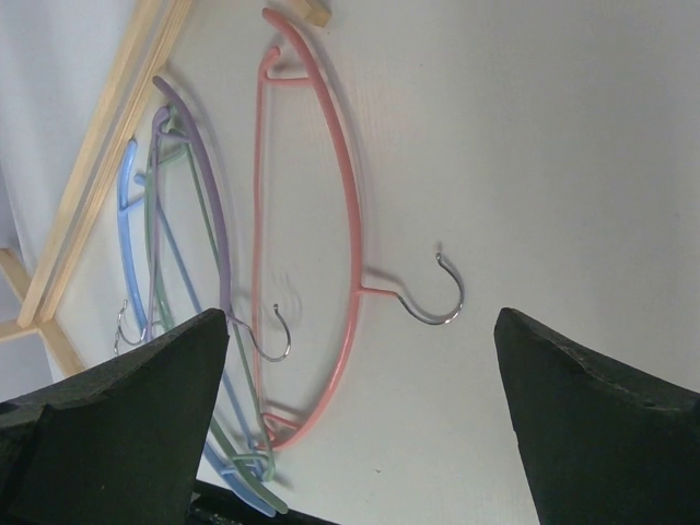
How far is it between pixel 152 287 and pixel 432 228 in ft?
1.158

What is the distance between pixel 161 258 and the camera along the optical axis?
0.523 metres

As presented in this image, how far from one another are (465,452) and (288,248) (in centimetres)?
22.3

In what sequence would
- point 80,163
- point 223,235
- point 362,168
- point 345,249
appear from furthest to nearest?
point 80,163 > point 223,235 > point 345,249 > point 362,168

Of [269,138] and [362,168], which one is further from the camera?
[269,138]

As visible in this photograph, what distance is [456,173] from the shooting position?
1.056 ft

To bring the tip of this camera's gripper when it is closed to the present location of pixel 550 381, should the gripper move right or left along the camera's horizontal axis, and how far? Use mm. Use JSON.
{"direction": "right", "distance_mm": 41}

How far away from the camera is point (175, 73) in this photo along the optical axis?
45.3 cm

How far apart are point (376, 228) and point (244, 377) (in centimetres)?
22.9

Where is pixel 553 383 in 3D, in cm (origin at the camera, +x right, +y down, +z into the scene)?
(4.5, 2.7, 10.2)

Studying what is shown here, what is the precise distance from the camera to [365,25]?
1.104 feet

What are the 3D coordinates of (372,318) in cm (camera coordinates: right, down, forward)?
(1.9, 4.6, 38.6)

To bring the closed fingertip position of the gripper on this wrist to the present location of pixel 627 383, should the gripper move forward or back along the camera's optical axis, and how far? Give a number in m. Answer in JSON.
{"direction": "back", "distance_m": 0.064}

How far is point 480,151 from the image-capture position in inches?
12.18

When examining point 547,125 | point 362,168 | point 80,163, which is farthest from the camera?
point 80,163

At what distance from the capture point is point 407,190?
13.58 inches

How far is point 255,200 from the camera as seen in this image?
0.427 metres

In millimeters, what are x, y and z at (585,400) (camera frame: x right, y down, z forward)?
(45, 26, 87)

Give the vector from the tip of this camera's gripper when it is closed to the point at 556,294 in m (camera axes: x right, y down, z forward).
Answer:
(0.131, 0.004, 0.152)

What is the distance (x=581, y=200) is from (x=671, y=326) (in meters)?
0.090

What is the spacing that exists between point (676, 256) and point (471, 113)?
5.90 inches

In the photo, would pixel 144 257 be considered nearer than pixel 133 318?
Yes

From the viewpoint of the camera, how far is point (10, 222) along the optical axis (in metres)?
0.762

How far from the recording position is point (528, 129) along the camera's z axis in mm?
291

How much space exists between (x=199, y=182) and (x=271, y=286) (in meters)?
0.128

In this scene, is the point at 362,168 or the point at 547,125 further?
the point at 362,168

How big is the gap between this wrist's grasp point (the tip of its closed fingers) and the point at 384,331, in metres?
0.237
